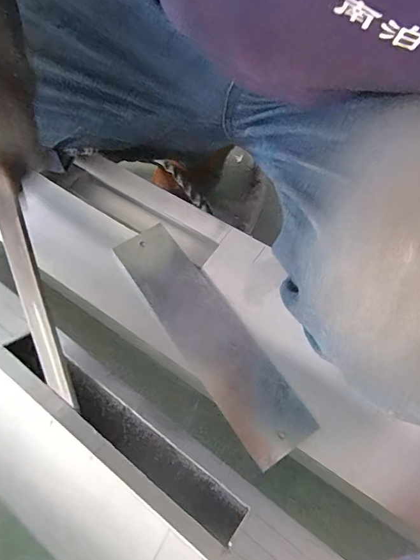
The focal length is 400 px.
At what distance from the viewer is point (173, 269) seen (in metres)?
0.393

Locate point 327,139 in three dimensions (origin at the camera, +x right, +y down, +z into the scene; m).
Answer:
(0.074, -0.089, 0.254)

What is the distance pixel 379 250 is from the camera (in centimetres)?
16.5

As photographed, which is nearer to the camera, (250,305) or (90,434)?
(90,434)

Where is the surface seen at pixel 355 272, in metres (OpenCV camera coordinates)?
(0.061, -0.003, 0.170)

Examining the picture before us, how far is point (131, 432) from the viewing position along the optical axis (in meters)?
0.278

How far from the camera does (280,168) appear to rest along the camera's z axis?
301 millimetres

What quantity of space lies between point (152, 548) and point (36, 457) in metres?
0.101

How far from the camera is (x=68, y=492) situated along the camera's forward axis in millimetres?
259

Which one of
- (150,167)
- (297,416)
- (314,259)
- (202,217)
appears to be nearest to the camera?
(314,259)

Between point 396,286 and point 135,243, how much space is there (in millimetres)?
297

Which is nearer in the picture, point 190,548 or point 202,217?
point 190,548

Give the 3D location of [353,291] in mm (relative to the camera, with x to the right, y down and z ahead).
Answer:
(60, 5, 168)

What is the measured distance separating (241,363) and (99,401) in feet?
0.409

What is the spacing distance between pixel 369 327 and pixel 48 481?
23.6 centimetres

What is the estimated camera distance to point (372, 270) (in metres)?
0.164

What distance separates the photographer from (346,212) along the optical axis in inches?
7.39

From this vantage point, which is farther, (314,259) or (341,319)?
(314,259)

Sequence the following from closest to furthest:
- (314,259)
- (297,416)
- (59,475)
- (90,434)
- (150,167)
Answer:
(314,259)
(90,434)
(59,475)
(297,416)
(150,167)

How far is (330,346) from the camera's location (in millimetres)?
181

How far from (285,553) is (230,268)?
0.241 m

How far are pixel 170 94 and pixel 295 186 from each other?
7.80 inches

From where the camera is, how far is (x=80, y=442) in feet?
0.735
